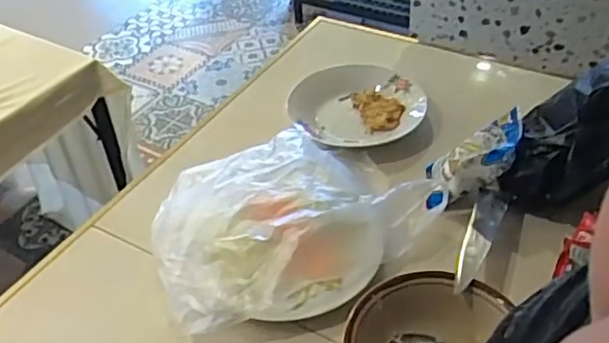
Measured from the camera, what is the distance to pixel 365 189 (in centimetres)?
81.3

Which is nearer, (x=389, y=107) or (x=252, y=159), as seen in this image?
(x=252, y=159)

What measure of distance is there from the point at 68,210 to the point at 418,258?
1716 millimetres

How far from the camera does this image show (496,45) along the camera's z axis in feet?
6.55

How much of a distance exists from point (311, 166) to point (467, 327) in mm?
266

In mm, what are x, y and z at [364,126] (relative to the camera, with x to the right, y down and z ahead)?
(87, -66, 951)

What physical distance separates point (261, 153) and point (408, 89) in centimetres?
28.1

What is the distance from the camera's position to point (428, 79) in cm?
103.3

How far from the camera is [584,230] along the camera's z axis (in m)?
0.71

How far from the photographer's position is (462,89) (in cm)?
103.0

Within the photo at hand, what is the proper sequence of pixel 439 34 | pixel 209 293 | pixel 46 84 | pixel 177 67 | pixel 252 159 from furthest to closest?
pixel 177 67 → pixel 439 34 → pixel 46 84 → pixel 252 159 → pixel 209 293

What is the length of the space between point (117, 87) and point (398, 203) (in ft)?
3.38

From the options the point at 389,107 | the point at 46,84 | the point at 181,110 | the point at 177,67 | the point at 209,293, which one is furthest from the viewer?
the point at 177,67

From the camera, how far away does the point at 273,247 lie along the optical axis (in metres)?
0.72

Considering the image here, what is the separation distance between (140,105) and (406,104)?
6.086 ft

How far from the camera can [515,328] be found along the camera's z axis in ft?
1.15

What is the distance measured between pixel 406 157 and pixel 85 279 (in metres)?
0.45

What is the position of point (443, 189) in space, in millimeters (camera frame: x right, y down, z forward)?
(172, 22, 803)

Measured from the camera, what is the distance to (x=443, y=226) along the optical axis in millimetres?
789

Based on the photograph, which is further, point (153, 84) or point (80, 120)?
point (153, 84)

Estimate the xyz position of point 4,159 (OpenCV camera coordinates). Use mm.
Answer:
(-676, -27, 1462)

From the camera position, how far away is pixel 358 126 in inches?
37.42

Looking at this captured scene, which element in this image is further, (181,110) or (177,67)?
(177,67)
